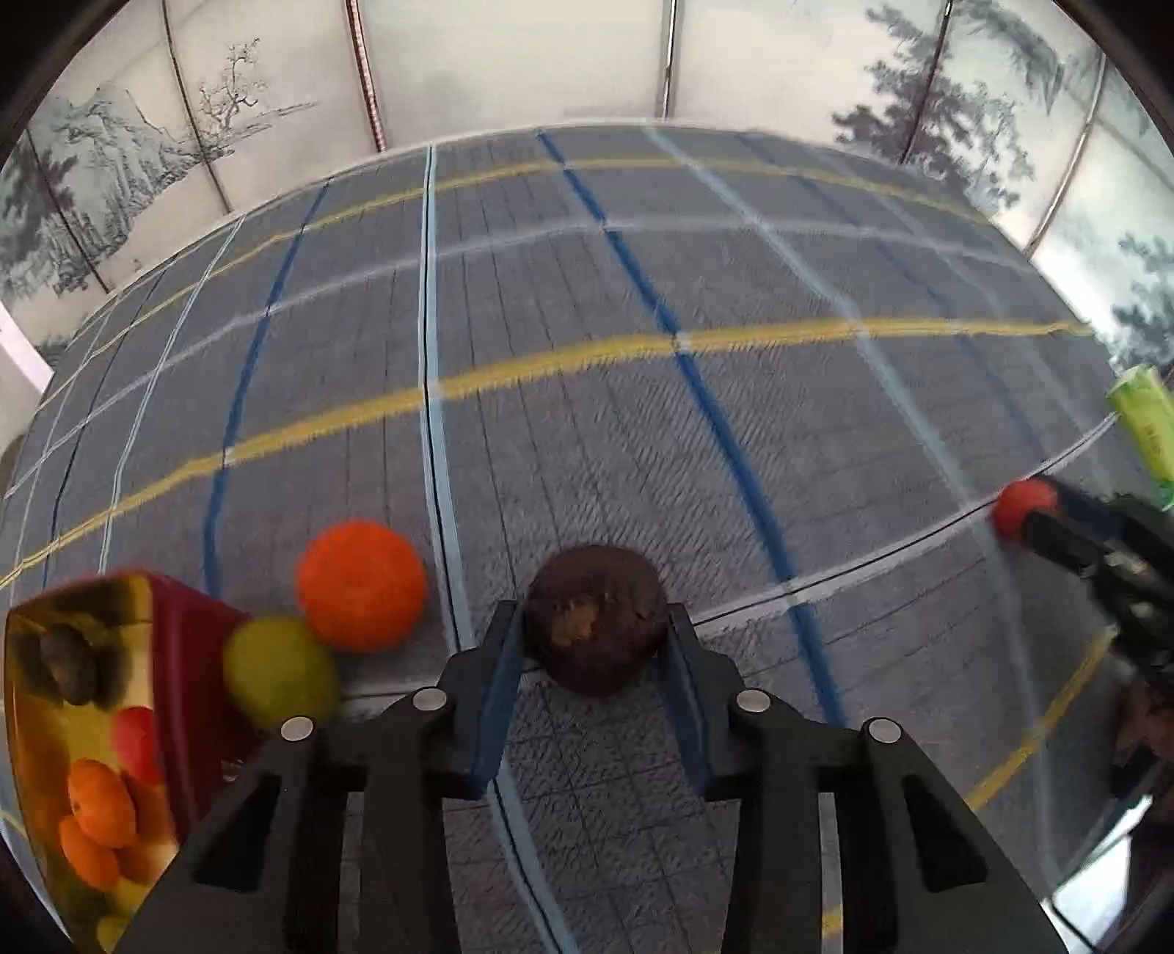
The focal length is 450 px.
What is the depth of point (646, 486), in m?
0.149
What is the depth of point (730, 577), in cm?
13.4
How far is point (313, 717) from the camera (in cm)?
9.5
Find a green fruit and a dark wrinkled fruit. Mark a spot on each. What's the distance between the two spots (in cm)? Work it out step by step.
Green fruit: at (279, 674), depth ≈ 9.1 cm
Dark wrinkled fruit: at (596, 607), depth ≈ 10.5 cm
Gap in the image plane ≈ 8.5 cm
Depth gap = 10.5 - 9.1 = 1.4 cm
Distance = √(gap in the image plane² + depth gap²) = √(8.5² + 1.4²) = 8.6 cm
